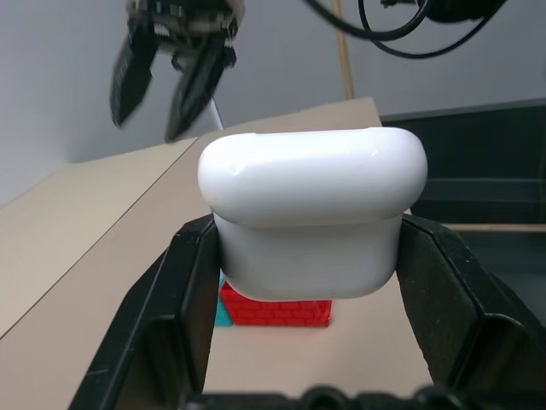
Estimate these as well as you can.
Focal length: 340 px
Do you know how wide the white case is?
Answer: about 45 mm
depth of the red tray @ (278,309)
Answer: about 225 mm
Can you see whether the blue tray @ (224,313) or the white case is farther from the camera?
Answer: the blue tray
